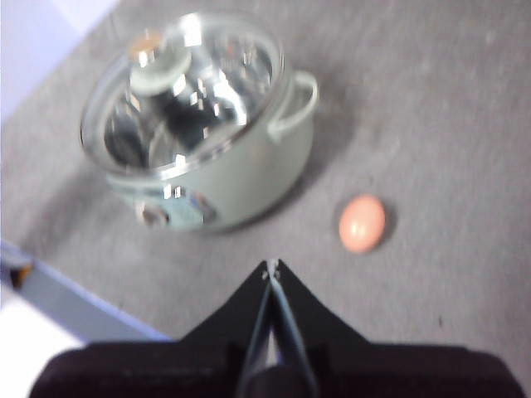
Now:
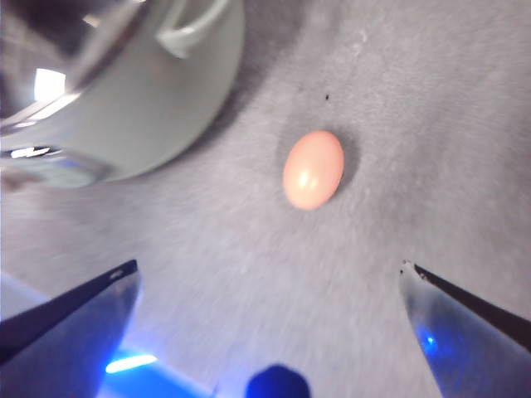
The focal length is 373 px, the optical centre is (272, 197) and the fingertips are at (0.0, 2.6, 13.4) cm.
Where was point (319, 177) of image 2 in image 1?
[366, 226]
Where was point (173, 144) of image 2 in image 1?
[260, 203]
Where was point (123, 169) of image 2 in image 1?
[222, 218]
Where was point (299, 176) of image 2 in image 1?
[351, 225]
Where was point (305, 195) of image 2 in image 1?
[356, 241]
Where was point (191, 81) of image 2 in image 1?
[279, 161]
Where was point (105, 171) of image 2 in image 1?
[211, 216]
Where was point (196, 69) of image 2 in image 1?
[283, 155]
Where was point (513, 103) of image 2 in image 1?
[514, 185]
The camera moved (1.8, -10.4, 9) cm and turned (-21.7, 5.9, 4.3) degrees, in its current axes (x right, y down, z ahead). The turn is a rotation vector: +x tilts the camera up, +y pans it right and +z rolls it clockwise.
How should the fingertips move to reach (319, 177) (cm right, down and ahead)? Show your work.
Same point in image 1: (366, 226)
Lens distortion: small
Corrected for the turn = (366, 226) rotated by (21.7, -5.9, -4.3) degrees = (326, 76)
Parallax in y = 76 - 177 = -101 px
Pixels from centre = 76 - 197 = -121 px
Depth = (focal length * move down - pixels from centre * move ahead) / parallax = (373 * (-10.4) - (-121) * 9) / (-101) = (-3879.2 - (-1089)) / (-101) = -2790.2 / (-101) = 27.6 cm
Right of the camera = (x - centre x) * depth / focal length = (319 - 272) * 27.6 / 373 = 3.5 cm
Down from the camera = (y - centre y) * depth / focal length = (177 - 197) * 27.6 / 373 = -1.5 cm
Offset = (right, down, depth) - fingertips = (3.5, -1.5, 27.6) - (0.0, 2.6, 13.4) = (3.5, -4.1, 14.2) cm
Between the fingers? no
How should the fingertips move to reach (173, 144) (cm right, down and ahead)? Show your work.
Same point in image 1: (260, 203)
Lens distortion: small
Corrected for the turn = (260, 203) rotated by (21.7, -5.9, -4.3) degrees = (214, 57)
Parallax in y = 57 - 144 = -87 px
Pixels from centre = 57 - 197 = -140 px
Depth = (focal length * move down - pixels from centre * move ahead) / parallax = (373 * (-10.4) - (-140) * 9) / (-87) = (-3879.2 - (-1260)) / (-87) = -2619.2 / (-87) = 30.1 cm
Right of the camera = (x - centre x) * depth / focal length = (173 - 272) * 30.1 / 373 = -8.0 cm
Down from the camera = (y - centre y) * depth / focal length = (144 - 197) * 30.1 / 373 = -4.3 cm
Offset = (right, down, depth) - fingertips = (-8.0, -4.3, 30.1) - (0.0, 2.6, 13.4) = (-8.0, -6.9, 16.7) cm
Between the fingers? no
